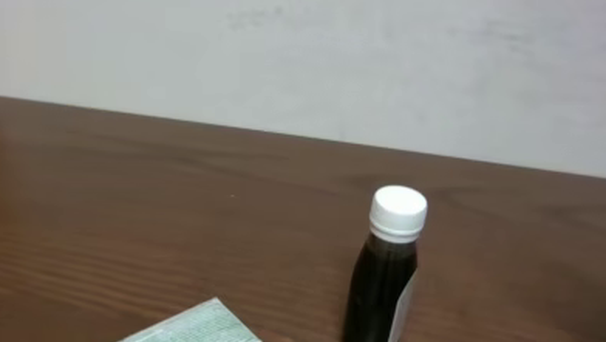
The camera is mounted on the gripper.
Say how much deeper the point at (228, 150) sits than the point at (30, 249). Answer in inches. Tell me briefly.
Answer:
Roughly 7.7 inches.
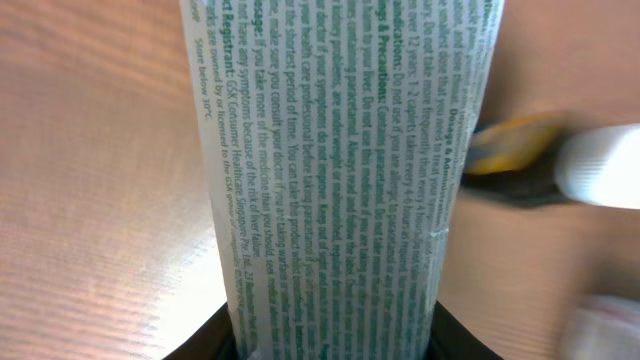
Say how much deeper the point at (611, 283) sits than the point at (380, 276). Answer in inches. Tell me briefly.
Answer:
Roughly 7.6 inches.
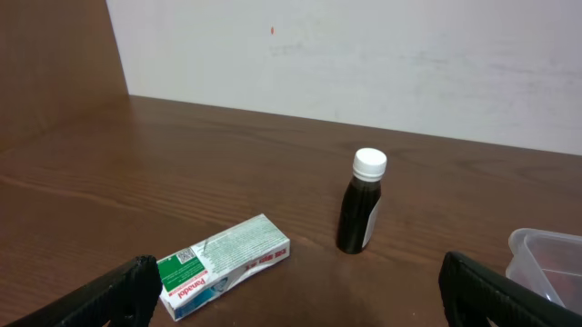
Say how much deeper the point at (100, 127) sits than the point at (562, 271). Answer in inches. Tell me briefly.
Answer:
Roughly 13.1 inches.
